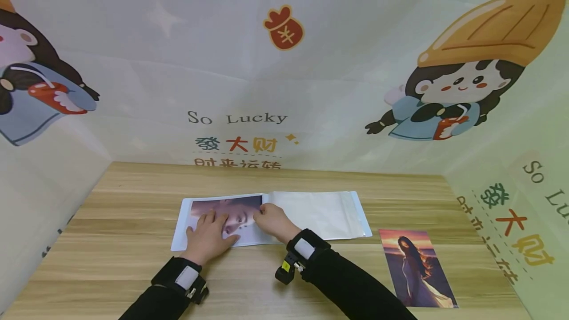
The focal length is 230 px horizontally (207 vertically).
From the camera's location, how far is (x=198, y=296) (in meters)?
0.407

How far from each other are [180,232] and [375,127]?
1.721 ft

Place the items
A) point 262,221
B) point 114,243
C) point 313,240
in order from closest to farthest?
point 313,240 → point 262,221 → point 114,243

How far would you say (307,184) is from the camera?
652 mm

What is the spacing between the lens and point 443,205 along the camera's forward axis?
2.143ft

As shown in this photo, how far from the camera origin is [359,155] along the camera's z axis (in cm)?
63.7

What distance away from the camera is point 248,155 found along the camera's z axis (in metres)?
0.636

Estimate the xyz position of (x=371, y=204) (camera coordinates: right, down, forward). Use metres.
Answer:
(0.222, 0.141, 0.637)

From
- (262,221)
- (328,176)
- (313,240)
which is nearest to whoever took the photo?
(313,240)

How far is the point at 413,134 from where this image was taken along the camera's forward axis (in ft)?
1.871

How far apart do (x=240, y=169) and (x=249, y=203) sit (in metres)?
0.141

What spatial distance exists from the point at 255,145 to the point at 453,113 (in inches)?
18.28

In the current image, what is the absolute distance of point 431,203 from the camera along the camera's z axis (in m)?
0.657

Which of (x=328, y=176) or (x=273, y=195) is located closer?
(x=273, y=195)

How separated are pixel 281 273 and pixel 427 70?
0.484 meters

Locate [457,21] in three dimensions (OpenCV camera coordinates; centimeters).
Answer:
(25.6, -23.5, 35.4)

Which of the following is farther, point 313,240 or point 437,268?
point 437,268

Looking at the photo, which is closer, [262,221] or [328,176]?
[262,221]

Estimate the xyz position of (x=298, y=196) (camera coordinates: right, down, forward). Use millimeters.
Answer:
(18, 110, 613)

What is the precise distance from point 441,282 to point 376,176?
0.323 m

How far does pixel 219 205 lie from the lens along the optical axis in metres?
0.583

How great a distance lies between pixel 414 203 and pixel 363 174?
0.164m

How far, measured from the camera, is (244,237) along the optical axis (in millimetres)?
533
